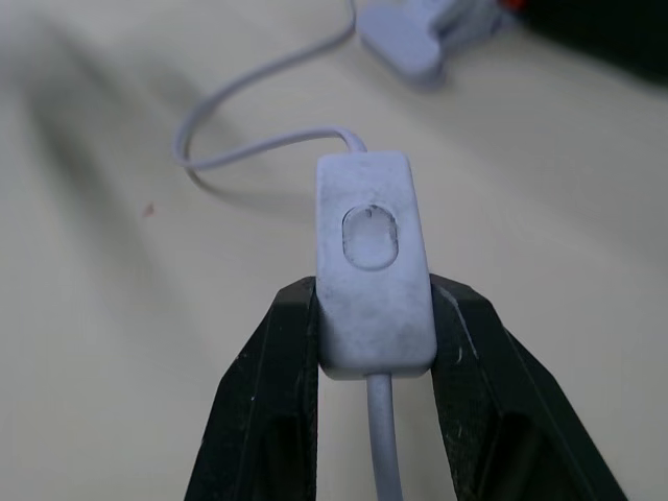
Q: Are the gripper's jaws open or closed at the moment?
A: Closed around an object
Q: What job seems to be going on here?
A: A gripper seems to be picking up or moving a pale switch-like box on a cord.
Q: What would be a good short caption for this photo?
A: Gripper holding a pale corded switch
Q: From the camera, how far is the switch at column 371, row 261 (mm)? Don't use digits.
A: eighty-six millimetres
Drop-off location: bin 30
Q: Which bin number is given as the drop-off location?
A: Bin 30
